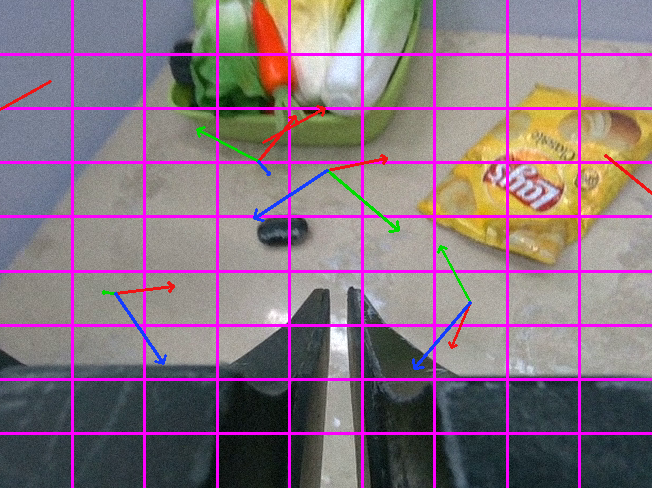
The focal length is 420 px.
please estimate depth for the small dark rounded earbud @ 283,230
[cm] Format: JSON {"value_cm": 52.3}
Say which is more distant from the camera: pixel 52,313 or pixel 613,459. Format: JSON {"value": "pixel 52,313"}
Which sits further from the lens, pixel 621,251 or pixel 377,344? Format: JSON {"value": "pixel 621,251"}
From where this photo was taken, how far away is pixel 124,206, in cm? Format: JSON {"value_cm": 65.8}
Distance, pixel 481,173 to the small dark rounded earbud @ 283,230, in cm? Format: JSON {"value_cm": 24.9}
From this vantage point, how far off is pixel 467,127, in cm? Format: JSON {"value_cm": 55.0}
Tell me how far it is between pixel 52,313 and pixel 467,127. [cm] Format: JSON {"value_cm": 62.6}
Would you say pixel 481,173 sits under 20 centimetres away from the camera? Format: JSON {"value": false}
